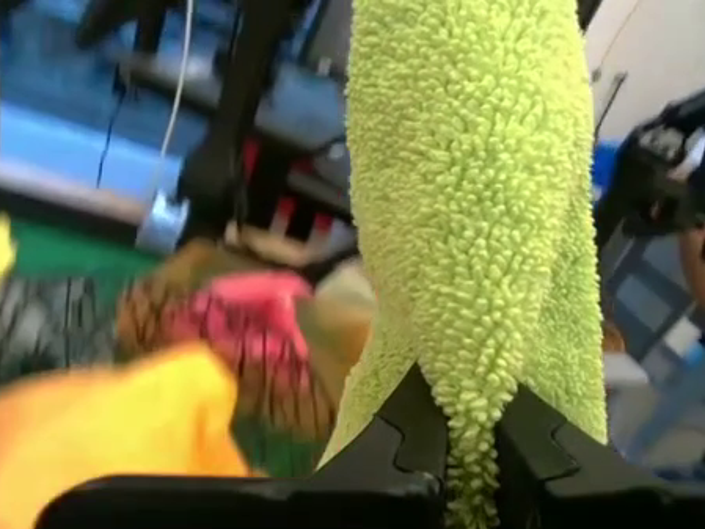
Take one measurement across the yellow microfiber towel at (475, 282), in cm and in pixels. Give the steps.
Physical size ≈ 4.6 cm
Endpoints: (372, 282), (597, 282)
Apparent size = 597 − 372 = 225 px
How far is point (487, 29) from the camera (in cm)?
8.8
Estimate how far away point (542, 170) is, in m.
0.090
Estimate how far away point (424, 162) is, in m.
0.090
